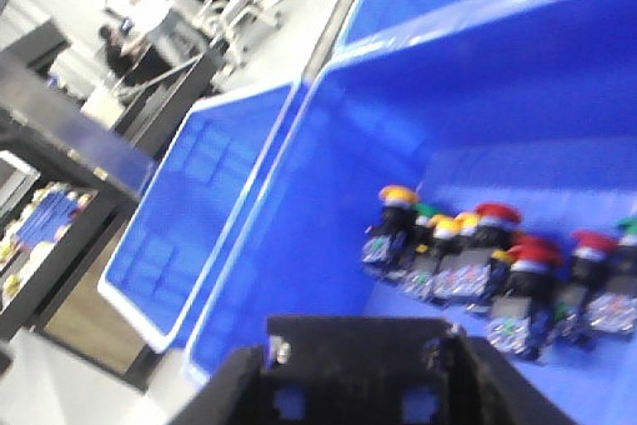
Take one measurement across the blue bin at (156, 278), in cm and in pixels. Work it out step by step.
Physical size ≈ 32.6 cm
Opposite edges: (135, 326), (250, 89)
Apparent size = √((250 − 135)² + (326 − 89)²) = 263 px
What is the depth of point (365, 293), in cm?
64.3
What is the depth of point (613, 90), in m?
0.422
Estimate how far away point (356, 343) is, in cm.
10.5
